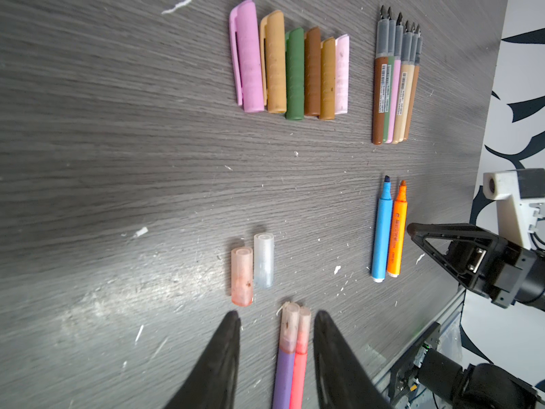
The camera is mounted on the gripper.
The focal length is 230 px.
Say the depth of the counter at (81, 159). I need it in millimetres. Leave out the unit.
108

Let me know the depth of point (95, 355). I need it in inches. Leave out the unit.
5.0

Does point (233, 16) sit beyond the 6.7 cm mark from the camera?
yes

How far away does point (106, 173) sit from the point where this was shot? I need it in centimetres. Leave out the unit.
11.4

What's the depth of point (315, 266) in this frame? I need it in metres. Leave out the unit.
0.226

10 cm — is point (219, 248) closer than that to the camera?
no

